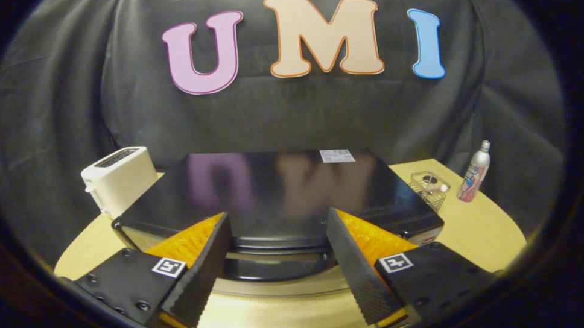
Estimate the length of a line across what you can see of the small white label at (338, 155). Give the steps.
Actual span ≈ 4.7 cm
Opposite edges: (321, 156), (352, 155)
Span in the image = sqrt((352 - 321)^2 + (156 - 155)^2) = 31 px
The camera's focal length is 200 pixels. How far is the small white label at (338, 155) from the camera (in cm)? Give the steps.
Depth = focal length * actual span / span in the image = 200 * 4.7 / 31 = 30.3 cm
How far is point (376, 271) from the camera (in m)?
0.062
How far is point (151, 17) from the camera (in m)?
0.461
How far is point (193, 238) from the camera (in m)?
0.098
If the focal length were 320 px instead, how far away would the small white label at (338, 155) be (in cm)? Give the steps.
Depth = focal length * actual span / span in the image = 320 * 4.7 / 31 = 48.5 cm
